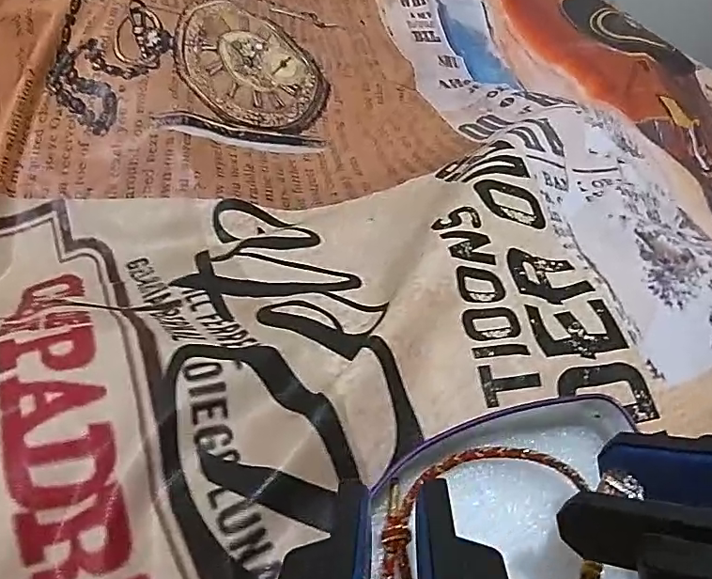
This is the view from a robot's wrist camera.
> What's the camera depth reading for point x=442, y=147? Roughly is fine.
About 41 cm
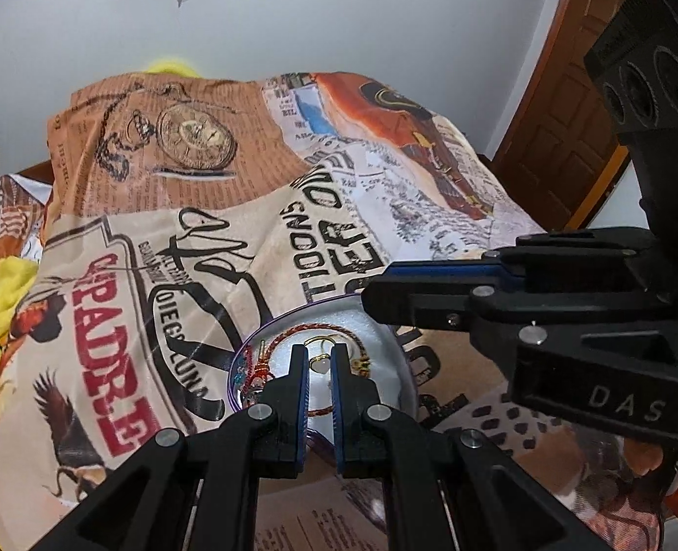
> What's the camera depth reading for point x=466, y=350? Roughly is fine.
About 18 cm
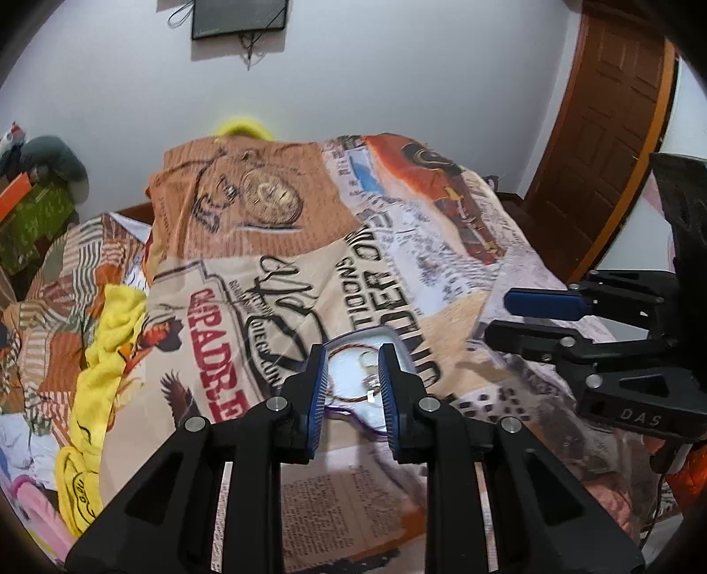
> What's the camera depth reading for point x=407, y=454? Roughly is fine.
About 7 cm
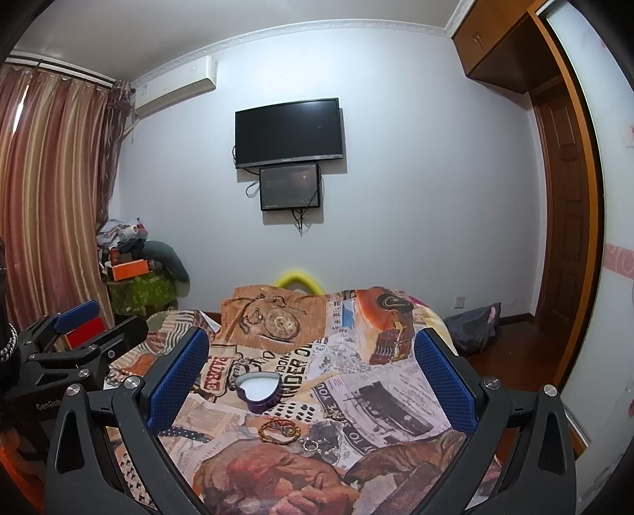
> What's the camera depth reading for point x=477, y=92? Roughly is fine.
About 122 cm
